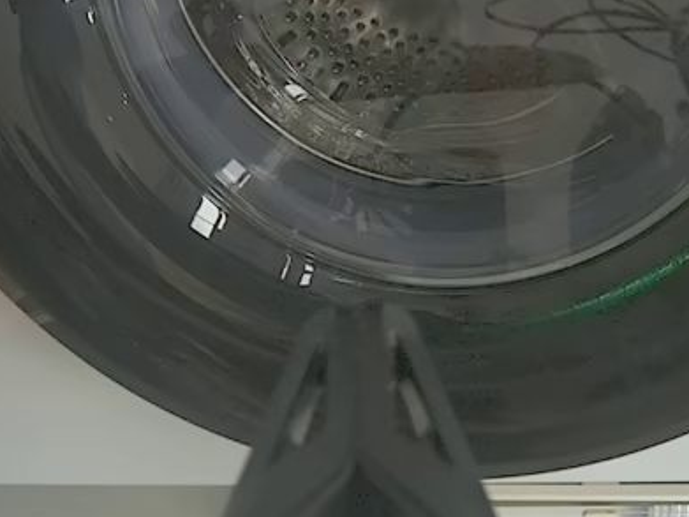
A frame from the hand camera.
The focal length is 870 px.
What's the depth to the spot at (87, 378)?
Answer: 46.4 cm
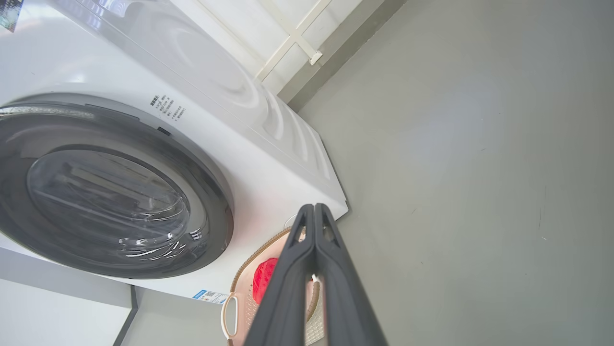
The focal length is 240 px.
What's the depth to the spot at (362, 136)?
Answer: 72.3 cm
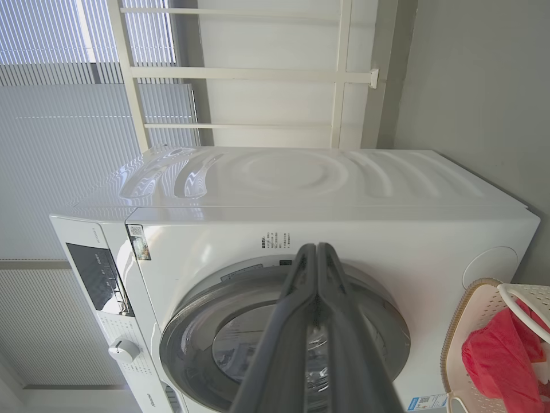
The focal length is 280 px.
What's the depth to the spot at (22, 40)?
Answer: 106.2 cm
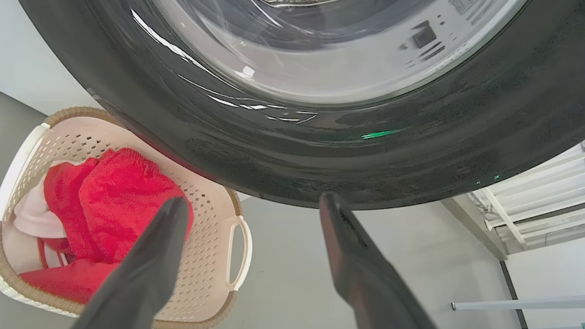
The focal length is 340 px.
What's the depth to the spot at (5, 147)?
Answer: 38.0 cm
